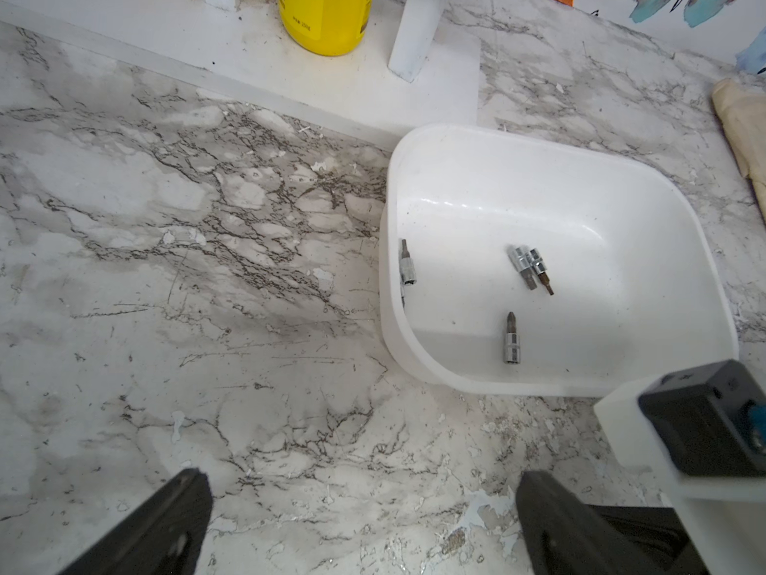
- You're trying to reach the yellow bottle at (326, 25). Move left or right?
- left
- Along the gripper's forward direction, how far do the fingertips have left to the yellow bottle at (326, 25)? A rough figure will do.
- about 25 cm
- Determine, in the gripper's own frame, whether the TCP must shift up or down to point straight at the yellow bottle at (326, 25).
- up
